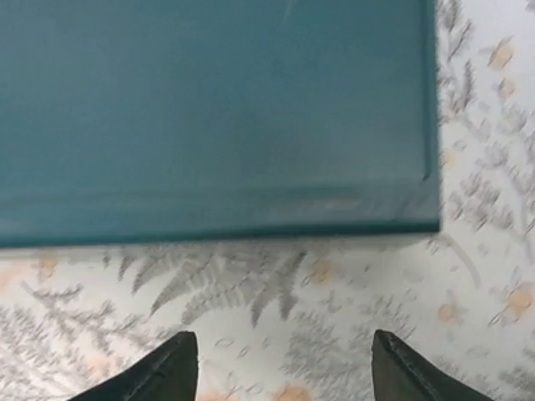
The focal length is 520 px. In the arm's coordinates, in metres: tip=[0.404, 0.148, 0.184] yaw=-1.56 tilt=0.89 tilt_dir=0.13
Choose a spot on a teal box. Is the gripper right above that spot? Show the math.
Teal box: pixel (73, 97)
Where the gripper would land: (328, 313)
Error right in the image ≈ -0.070 m
Error up in the image ≈ 0.077 m
Image right, in the arm's axes = (cos(yaw), sin(yaw)) = (cos(-1.56), sin(-1.56)) = (0.011, -1.000)
Image up, in the arm's axes = (-sin(yaw), cos(yaw)) = (1.000, 0.011)
Move = error right × image right + error up × image up = -0.070 × (0.011, -1.000) + 0.077 × (1.000, 0.011) = (0.076, 0.071) m
New position = tip + move = (0.404, 0.148) + (0.076, 0.071) = (0.480, 0.219) m
Distance to move = √(0.076² + 0.071²) = 0.104 m
Lined up (within 0.02 m)? 0.104 ≥ 0.02, so no
